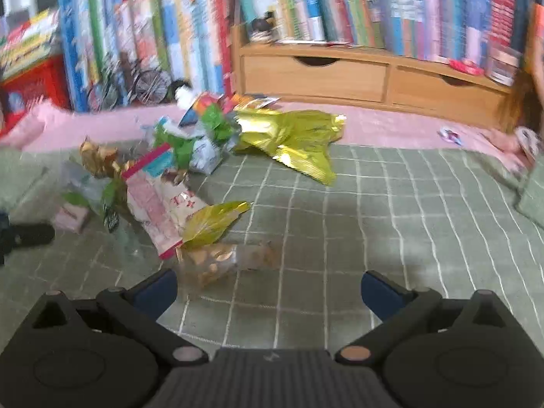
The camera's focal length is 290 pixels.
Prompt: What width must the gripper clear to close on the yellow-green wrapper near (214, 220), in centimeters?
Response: 2.7 cm

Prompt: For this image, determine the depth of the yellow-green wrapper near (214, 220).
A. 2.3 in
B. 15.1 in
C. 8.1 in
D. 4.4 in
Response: C

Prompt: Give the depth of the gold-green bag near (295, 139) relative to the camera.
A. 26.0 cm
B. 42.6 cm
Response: A

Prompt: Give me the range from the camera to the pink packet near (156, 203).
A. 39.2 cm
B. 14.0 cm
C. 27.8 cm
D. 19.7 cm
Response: D

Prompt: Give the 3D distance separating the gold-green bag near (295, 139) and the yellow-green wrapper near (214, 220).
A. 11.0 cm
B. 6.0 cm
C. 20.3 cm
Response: A

